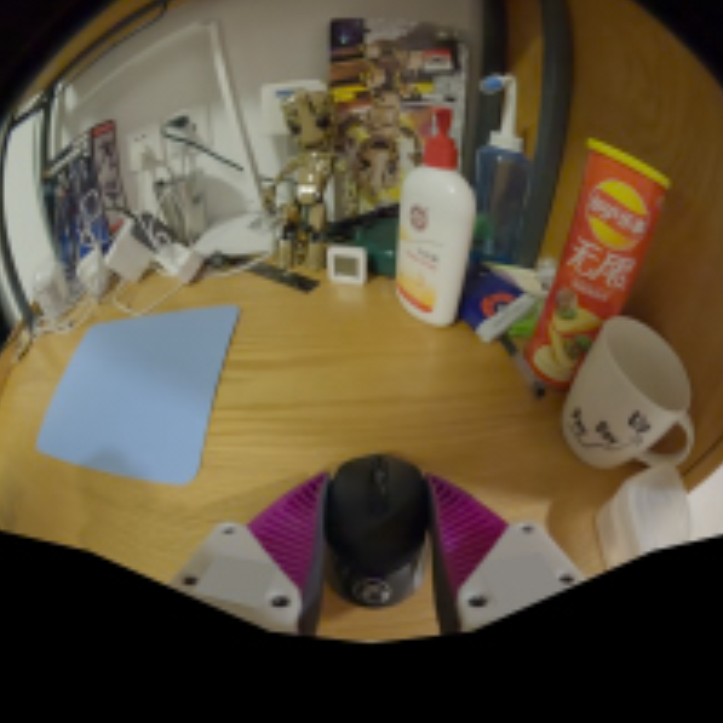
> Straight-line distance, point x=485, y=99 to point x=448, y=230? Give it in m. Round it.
About 0.31 m.
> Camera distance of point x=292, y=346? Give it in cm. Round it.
I'd estimate 29 cm.
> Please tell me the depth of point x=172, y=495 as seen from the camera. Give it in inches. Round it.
7 in or so.
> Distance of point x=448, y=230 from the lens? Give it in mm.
230 mm or so.
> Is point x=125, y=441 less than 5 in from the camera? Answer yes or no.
No
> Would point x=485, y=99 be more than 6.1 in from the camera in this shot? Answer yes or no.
Yes
